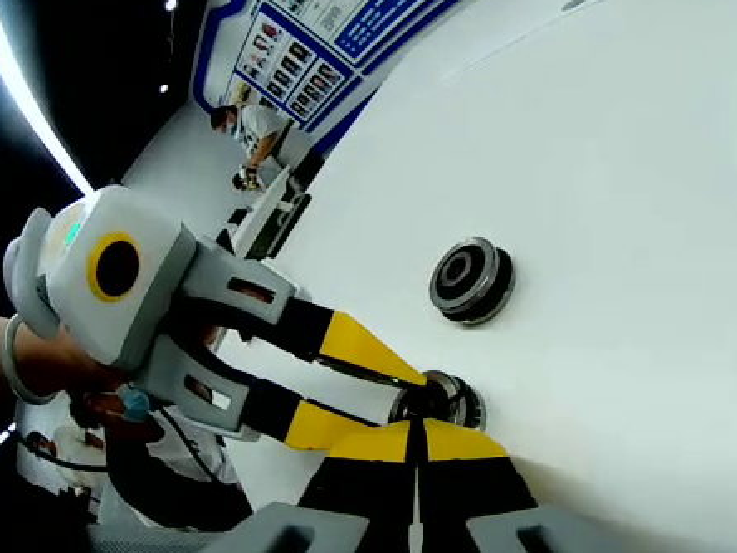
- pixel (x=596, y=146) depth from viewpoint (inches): 6.1
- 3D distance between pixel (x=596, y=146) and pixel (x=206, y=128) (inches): 197.7
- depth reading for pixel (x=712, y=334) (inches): 2.7
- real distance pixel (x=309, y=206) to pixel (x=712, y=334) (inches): 26.8
